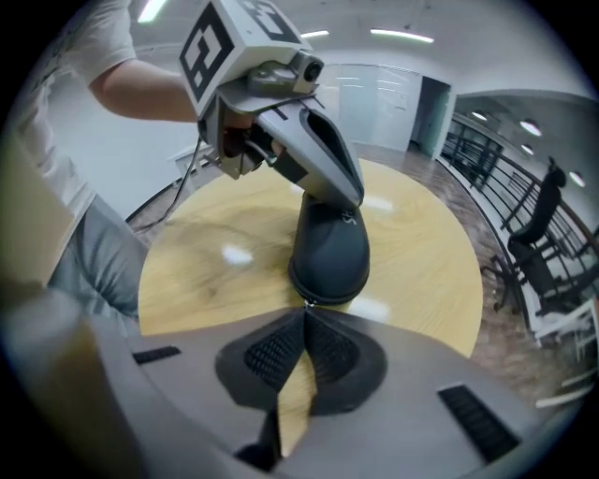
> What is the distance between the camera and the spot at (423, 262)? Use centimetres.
About 14.5 centimetres
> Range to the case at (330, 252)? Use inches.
About 4.3 inches
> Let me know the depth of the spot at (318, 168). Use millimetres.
About 95 millimetres
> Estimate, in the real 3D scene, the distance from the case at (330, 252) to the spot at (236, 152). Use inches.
About 4.7 inches
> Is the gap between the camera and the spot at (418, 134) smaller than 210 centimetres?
No
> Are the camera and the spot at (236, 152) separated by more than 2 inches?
Yes
